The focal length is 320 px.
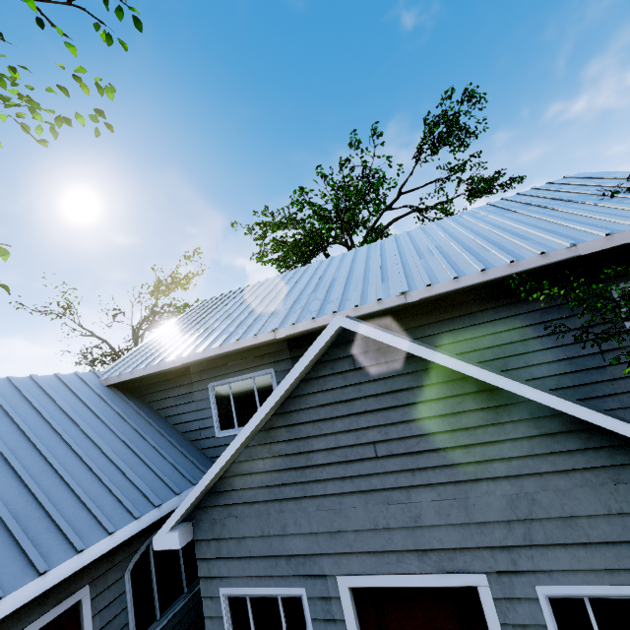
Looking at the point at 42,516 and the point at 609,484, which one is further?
the point at 42,516

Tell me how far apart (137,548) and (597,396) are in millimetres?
9026

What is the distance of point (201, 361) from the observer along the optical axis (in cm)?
839

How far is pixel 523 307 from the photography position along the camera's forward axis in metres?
6.19

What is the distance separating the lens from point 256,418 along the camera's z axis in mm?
4262

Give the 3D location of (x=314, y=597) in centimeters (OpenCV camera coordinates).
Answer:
(-1, 363, 405)

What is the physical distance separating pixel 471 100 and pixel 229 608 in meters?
28.0

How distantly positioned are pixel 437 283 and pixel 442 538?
425cm

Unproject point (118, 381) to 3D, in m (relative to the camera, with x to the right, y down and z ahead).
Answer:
(-5.44, 1.84, 8.72)

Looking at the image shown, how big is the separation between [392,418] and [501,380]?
133 cm

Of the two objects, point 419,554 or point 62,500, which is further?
point 62,500

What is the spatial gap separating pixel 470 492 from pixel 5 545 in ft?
20.6

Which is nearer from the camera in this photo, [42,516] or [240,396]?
[42,516]

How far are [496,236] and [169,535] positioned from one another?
8.68m

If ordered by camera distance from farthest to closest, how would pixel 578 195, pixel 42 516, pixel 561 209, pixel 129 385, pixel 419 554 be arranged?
1. pixel 129 385
2. pixel 578 195
3. pixel 561 209
4. pixel 42 516
5. pixel 419 554

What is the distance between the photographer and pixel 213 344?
26.5 ft

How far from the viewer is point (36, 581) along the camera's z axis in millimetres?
4242

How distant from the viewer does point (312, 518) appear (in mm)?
4156

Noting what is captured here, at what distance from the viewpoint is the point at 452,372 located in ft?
12.4

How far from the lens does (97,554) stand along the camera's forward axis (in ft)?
16.4

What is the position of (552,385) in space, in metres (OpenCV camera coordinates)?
(4.45, 1.32, 5.90)

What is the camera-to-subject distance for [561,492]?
331 cm

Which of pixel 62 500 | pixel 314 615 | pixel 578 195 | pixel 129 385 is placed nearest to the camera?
pixel 314 615
